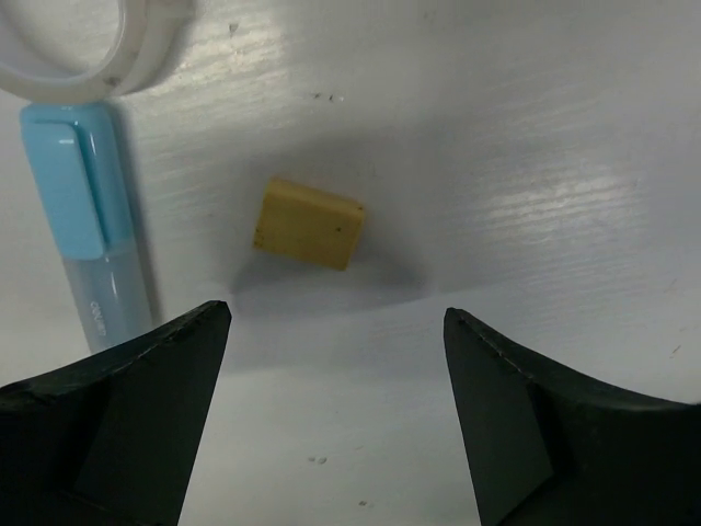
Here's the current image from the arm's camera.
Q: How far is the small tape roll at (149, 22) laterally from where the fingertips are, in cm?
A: The arm's lateral step to align the jaws with the small tape roll at (149, 22) is 4 centimeters to the left.
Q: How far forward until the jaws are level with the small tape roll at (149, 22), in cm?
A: Looking down the gripper's axis, the fingertips are behind the small tape roll at (149, 22) by 3 centimeters.
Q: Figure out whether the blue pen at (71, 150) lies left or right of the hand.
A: In the photo, the blue pen at (71, 150) is found to the left of the gripper.
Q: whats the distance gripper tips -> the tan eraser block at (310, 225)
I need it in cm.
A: Measured from the fingertips, the tan eraser block at (310, 225) is 3 centimeters away.
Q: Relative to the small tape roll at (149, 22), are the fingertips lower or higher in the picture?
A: In the picture, the fingertips appear lower than the small tape roll at (149, 22).
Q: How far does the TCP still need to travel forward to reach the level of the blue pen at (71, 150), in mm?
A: Along the tool axis, the blue pen at (71, 150) sits beyond the tool tip by 17 millimeters.
